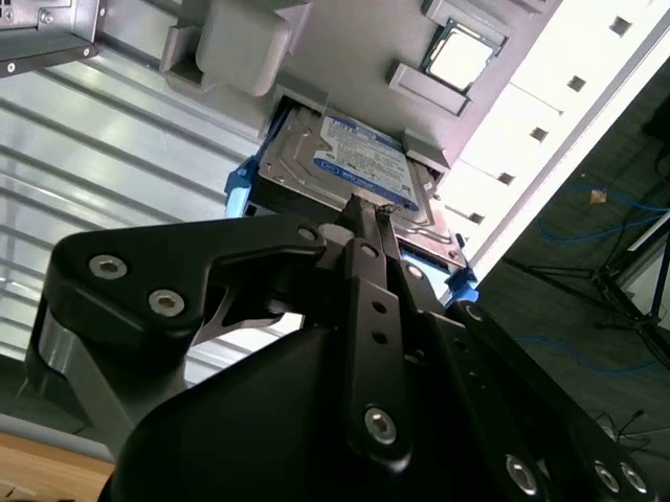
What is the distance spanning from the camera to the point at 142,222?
361mm

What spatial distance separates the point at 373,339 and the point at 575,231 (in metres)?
1.382

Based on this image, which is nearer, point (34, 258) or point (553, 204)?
point (34, 258)

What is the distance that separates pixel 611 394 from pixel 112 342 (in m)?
1.967

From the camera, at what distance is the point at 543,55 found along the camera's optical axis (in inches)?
10.96

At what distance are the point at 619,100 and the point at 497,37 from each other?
10.9 cm

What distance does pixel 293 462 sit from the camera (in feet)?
0.198

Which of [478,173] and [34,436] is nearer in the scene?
[478,173]

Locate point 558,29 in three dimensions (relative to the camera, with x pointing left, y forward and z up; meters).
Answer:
(-0.148, 0.270, 0.144)

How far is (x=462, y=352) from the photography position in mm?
89

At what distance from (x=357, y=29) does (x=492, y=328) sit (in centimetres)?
22.9

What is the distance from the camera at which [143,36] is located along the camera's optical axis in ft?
0.926

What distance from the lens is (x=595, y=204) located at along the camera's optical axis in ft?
3.961

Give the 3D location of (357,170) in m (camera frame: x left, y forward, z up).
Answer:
(-0.012, 0.214, 0.040)

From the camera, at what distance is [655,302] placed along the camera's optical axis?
98.8cm

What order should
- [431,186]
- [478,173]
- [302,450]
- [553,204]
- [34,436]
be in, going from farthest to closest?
[553,204] > [34,436] > [478,173] > [431,186] > [302,450]

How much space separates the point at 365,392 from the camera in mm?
68

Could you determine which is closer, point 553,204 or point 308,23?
point 308,23

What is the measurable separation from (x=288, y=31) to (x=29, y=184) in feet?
1.011

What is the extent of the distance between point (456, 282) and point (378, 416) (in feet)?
0.435

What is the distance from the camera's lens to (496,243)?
0.356 m

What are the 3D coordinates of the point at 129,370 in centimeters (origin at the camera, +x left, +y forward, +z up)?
(3.6, 7.3, -2.2)

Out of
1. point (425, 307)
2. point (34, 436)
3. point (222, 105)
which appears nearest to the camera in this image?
point (425, 307)
